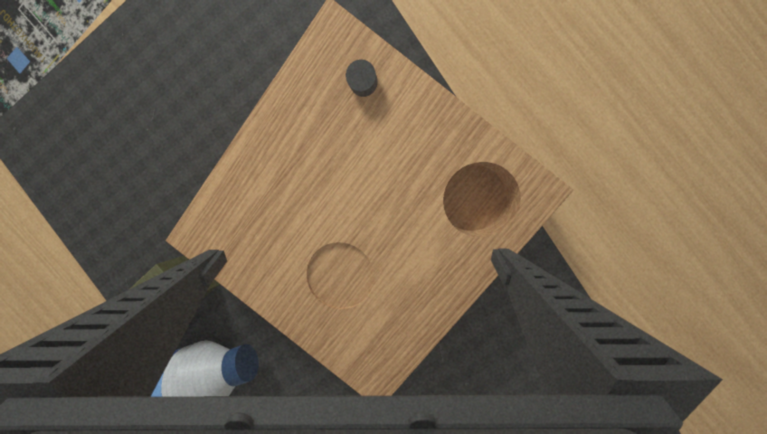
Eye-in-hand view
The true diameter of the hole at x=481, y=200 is 0.050 m.
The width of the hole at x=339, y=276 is 0.049 m.
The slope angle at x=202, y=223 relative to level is 0°.
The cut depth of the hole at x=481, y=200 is 0.030 m.
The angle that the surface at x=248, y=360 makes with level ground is 90°.
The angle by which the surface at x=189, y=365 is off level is 57°.
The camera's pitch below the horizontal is 82°.
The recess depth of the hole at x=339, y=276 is 0.003 m.
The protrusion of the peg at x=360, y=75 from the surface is 0.012 m.
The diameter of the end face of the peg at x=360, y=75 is 0.019 m.
